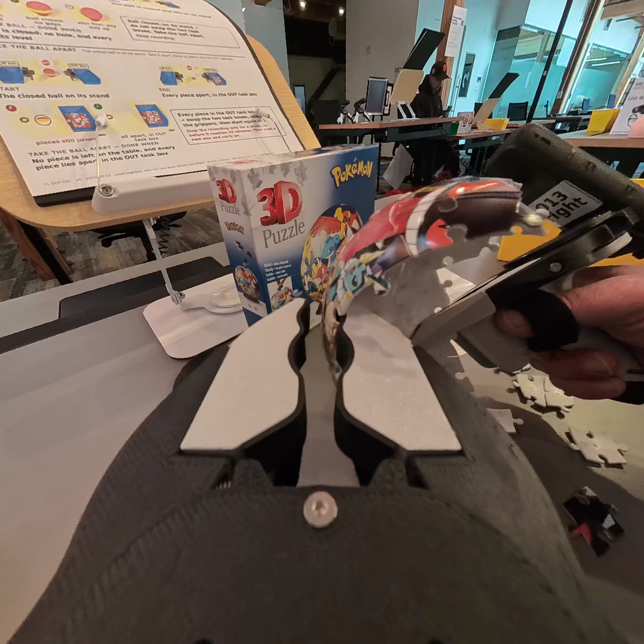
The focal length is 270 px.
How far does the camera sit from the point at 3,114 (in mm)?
230

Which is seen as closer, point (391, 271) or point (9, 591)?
point (391, 271)

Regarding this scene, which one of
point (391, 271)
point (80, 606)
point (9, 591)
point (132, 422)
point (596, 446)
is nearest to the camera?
point (80, 606)

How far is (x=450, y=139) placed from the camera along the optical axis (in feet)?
8.68

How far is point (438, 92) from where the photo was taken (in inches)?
118.12

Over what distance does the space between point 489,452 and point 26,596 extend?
27.1 cm

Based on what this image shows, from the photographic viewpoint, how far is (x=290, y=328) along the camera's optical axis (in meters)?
0.10

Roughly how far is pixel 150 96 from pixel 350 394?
38.9 cm

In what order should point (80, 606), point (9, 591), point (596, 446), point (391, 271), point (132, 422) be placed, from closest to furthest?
point (80, 606) → point (391, 271) → point (9, 591) → point (596, 446) → point (132, 422)

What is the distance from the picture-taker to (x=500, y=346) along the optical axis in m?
0.18

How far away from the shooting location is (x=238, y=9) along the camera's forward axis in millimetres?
3493

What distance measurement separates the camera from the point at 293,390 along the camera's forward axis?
3.05 inches

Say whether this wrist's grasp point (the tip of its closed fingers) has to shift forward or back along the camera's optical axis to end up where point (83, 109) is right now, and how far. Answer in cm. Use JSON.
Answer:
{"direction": "forward", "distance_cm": 11.6}

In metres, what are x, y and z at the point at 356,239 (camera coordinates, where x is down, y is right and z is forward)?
(-0.032, 0.013, 0.105)

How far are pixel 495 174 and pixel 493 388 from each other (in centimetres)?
19.0

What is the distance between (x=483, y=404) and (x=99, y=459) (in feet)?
1.11

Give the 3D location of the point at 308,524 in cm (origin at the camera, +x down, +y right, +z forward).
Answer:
(3.6, -0.2, 4.8)

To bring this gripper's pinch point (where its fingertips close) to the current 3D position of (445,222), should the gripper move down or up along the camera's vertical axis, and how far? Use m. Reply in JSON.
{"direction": "up", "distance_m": 0.021}

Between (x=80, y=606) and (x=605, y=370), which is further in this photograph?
(x=605, y=370)

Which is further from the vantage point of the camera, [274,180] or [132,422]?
[132,422]

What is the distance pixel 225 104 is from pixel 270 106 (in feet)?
0.20

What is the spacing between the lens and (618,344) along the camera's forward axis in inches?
6.84

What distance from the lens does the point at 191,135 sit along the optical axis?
0.976 feet

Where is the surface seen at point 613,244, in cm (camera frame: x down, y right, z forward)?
(-4.7, 17.5, 16.3)

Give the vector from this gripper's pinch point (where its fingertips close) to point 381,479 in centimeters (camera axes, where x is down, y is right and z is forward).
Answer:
(4.3, 1.2, -8.6)

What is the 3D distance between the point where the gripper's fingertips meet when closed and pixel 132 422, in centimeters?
23.4

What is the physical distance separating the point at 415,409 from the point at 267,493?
4.2 cm
